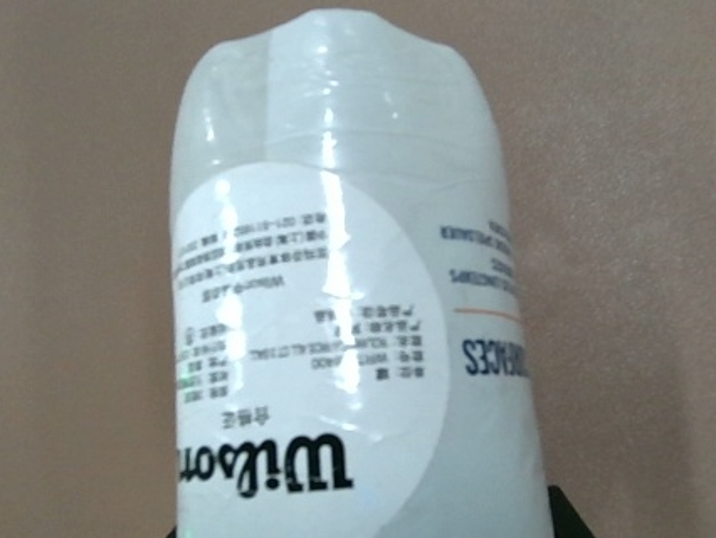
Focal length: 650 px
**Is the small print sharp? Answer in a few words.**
no, it's blurry

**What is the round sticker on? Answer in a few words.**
a white wrapped cylinder

**Give me the depth of point (394, 389).**
In camera coordinates, point (394, 389) has a depth of 10.4 centimetres.

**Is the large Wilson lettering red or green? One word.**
Black

**Is the can @ (342, 360) at a shallower depth than point (694, 427)? Write 1 for yes and 0 for no.**
1

**If you measured straight from point (390, 382) to the can @ (342, 360) with a ruler, what would you get?**
In the real scene, point (390, 382) and the can @ (342, 360) are separated by 0.9 centimetres, point to point.

